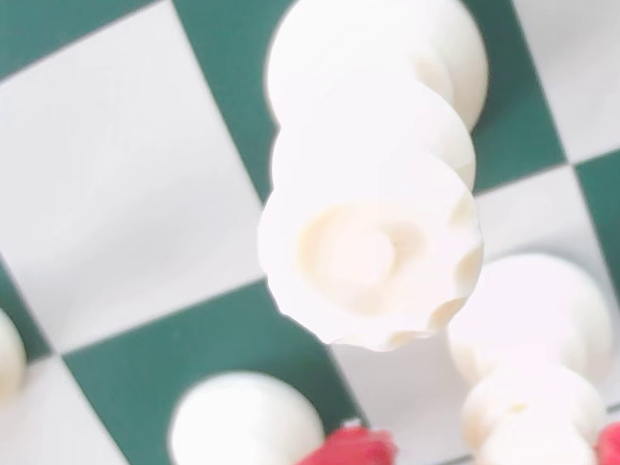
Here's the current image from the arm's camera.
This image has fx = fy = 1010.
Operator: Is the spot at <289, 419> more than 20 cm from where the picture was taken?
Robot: no
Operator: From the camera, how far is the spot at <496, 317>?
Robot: 11.8 cm
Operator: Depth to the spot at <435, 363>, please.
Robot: 12.9 cm
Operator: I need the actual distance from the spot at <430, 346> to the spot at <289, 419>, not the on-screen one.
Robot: 2.1 cm
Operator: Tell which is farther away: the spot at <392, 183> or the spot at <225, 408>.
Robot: the spot at <225, 408>
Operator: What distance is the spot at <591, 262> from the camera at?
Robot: 12.2 cm
